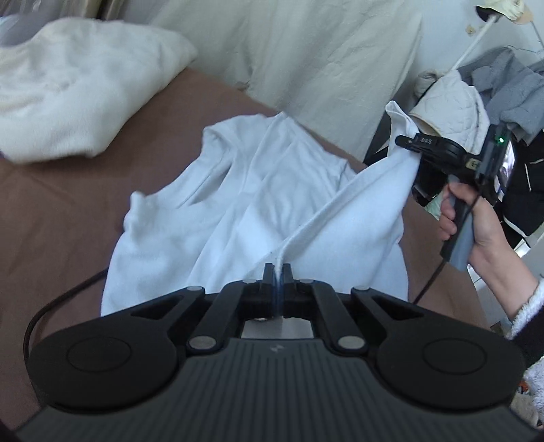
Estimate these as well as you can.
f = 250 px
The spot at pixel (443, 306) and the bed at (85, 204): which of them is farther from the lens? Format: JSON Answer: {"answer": "spot at pixel (443, 306)"}
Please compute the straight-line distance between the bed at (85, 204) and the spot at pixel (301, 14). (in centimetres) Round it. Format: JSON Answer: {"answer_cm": 67}
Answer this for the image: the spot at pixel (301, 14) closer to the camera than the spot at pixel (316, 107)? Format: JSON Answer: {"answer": true}
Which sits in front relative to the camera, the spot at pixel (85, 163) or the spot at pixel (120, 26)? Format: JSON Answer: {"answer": "spot at pixel (85, 163)"}
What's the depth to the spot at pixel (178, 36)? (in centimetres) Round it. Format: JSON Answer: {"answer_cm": 44}
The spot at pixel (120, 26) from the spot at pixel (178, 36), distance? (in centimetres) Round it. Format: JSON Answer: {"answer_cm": 14}
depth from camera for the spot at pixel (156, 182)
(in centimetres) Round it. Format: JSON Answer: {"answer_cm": 25}
